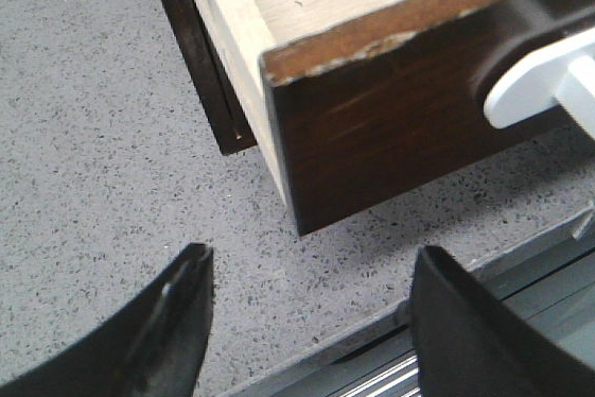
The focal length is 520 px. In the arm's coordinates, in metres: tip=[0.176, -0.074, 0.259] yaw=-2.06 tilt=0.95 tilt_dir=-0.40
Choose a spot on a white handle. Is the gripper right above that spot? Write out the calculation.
White handle: pixel (562, 73)
Going straight down, the gripper lands at: (337, 386)
Error right in the image ≈ 0.065 m
Error up in the image ≈ 0.053 m
Image right, in the arm's axes = (cos(yaw), sin(yaw)) = (cos(-2.06), sin(-2.06)) = (-0.470, -0.883)
Image up, in the arm's axes = (-sin(yaw), cos(yaw)) = (0.883, -0.470)
Move = error right · image right + error up · image up = 0.065 · (-0.470, -0.883) + 0.053 · (0.883, -0.470) = (0.016, -0.082) m
Goal = tip + move = (0.176, -0.074) + (0.016, -0.082) = (0.192, -0.156) m
Length of the move = √(0.016² + (-0.082)²) = 0.084 m
Lined up (within 0.02 m)? 0.084 ≥ 0.02, so no
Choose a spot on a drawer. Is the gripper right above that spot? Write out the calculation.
Drawer: pixel (365, 20)
Going straight down, the gripper lands at: (337, 386)
Error right in the image ≈ 0.013 m
Error up in the image ≈ 0.041 m
Image right, in the arm's axes = (cos(yaw), sin(yaw)) = (cos(-2.06), sin(-2.06)) = (-0.470, -0.883)
Image up, in the arm's axes = (-sin(yaw), cos(yaw)) = (0.883, -0.470)
Move = error right · image right + error up · image up = 0.013 · (-0.470, -0.883) + 0.041 · (0.883, -0.470) = (0.030, -0.031) m
Goal = tip + move = (0.176, -0.074) + (0.030, -0.031) = (0.206, -0.105) m
Length of the move = √(0.030² + (-0.031)²) = 0.043 m
Lined up (within 0.02 m)? 0.043 ≥ 0.02, so no
